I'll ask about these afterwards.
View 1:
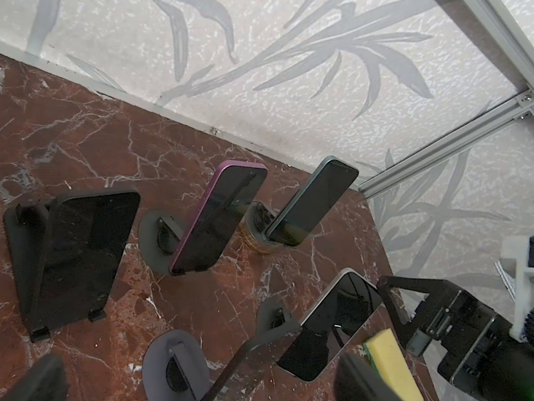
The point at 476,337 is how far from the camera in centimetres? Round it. 32cm
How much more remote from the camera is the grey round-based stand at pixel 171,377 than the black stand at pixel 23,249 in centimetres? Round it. 7cm
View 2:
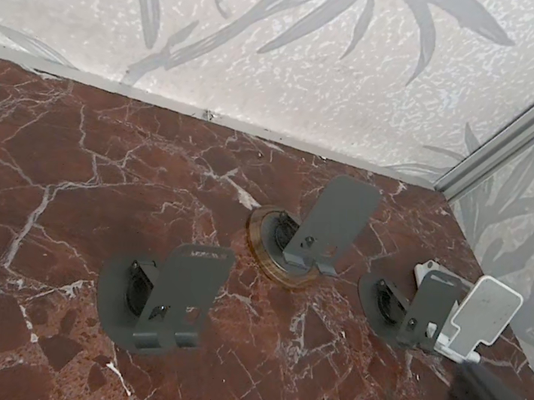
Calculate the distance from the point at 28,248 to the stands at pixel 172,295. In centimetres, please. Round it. 12cm
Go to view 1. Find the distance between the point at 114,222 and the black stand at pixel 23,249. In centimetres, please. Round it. 13cm
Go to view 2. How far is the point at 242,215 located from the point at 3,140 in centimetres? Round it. 26cm
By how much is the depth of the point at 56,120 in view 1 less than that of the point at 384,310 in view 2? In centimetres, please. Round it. 25cm
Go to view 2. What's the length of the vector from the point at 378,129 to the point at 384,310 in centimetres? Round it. 27cm
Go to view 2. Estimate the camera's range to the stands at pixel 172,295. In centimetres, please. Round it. 39cm
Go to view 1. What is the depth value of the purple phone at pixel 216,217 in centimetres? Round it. 37cm
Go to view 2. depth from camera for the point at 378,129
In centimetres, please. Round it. 79cm
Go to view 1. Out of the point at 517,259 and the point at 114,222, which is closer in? the point at 114,222
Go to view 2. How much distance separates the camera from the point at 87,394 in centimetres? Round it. 38cm
